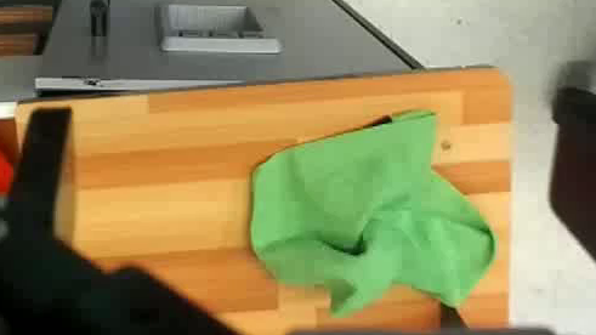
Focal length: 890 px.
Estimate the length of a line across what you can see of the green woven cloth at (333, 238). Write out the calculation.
True size ≈ 17.6 cm
Edge pixels: (261, 260), (466, 199)
Size in the image = √((466 − 261)² + (260 − 199)²) = 214 px
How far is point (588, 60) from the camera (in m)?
1.360
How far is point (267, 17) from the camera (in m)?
0.981
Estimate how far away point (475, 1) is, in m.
1.327
